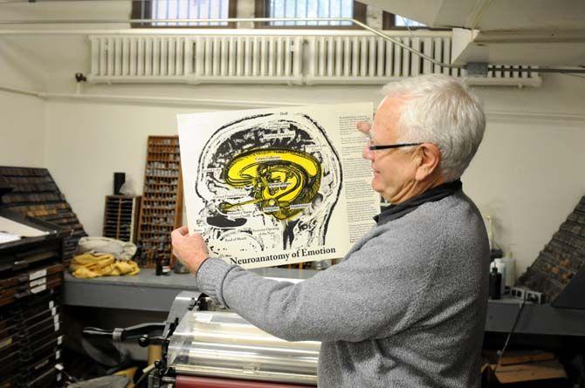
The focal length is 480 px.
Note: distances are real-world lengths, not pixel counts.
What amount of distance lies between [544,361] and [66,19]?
4193 millimetres

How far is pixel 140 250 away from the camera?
353 cm

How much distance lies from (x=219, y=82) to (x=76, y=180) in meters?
1.39

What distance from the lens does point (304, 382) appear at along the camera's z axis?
1452mm

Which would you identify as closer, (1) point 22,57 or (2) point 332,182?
(2) point 332,182

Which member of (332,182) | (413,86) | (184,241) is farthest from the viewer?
(332,182)

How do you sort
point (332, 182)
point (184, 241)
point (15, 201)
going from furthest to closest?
point (15, 201) → point (332, 182) → point (184, 241)

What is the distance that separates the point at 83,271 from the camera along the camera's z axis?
122 inches

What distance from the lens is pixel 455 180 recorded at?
97 cm

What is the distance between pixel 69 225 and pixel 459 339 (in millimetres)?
3314

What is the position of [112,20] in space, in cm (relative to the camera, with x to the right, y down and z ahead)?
(-134, -129, 361)

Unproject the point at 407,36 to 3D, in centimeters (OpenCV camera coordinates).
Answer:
(79, -109, 335)

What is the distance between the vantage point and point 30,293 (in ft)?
8.77

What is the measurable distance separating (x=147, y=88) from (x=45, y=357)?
79.6 inches

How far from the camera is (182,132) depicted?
1390mm

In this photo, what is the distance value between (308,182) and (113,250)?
2.31 metres

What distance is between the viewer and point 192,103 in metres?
3.69

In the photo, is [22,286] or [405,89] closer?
[405,89]

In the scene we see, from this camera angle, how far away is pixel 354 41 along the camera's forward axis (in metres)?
3.44

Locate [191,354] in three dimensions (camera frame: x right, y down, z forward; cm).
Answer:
(-31, 49, 148)

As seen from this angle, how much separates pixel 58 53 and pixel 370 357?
3.80 meters

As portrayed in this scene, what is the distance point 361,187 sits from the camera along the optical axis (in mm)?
1473

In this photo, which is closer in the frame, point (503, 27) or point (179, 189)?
point (503, 27)
